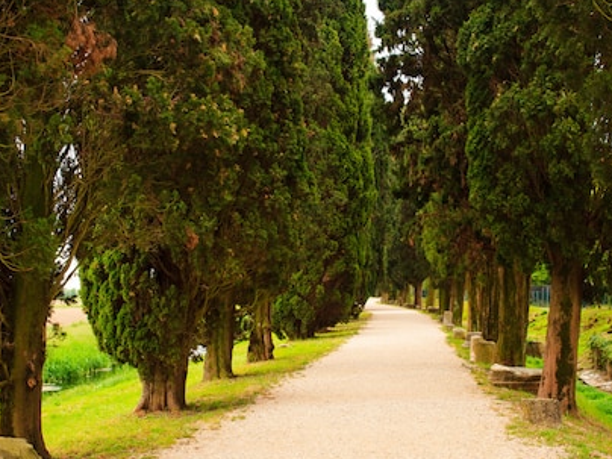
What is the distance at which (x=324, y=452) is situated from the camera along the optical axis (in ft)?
33.0

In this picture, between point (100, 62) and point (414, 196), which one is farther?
point (414, 196)

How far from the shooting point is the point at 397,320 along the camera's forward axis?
163 feet

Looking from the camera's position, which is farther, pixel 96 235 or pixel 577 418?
pixel 577 418

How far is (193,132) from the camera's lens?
10275 mm

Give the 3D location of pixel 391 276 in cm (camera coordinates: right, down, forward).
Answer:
(625, 343, 6100)

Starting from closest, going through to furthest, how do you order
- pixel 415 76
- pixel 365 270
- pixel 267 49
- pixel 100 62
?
pixel 100 62, pixel 267 49, pixel 415 76, pixel 365 270

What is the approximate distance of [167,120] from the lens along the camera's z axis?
9768mm

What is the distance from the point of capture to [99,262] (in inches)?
553

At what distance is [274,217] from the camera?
47.8 feet

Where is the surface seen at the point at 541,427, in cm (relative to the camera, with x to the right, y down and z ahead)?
(326, 275, 1149)

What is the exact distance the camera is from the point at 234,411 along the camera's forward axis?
14033mm

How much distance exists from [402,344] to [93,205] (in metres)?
20.4

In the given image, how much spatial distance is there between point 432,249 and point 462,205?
12050 millimetres

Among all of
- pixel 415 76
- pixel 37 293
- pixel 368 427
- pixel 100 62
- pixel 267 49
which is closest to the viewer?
pixel 100 62

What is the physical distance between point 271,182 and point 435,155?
4884 millimetres

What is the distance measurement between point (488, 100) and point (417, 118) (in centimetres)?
447

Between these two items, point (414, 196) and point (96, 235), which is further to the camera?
point (414, 196)

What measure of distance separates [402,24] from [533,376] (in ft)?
26.9

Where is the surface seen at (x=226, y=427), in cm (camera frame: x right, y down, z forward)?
(-116, 290, 1226)

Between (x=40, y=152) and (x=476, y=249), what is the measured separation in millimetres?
11525

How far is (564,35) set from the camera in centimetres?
912

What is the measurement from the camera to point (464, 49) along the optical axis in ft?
49.3
